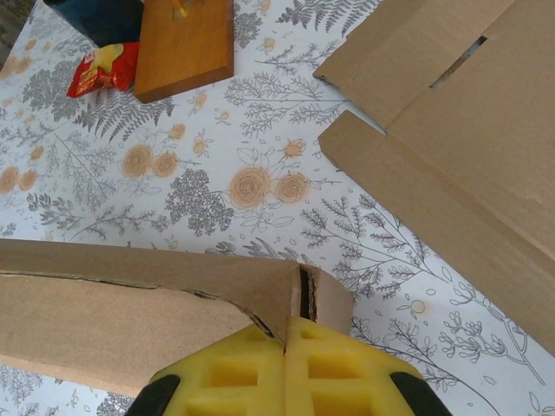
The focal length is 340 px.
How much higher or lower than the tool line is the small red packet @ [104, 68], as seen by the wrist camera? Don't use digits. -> Five centimetres up.
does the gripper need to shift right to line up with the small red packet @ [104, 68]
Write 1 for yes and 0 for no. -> 0
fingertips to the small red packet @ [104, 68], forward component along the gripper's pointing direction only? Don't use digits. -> Thirty-six centimetres.
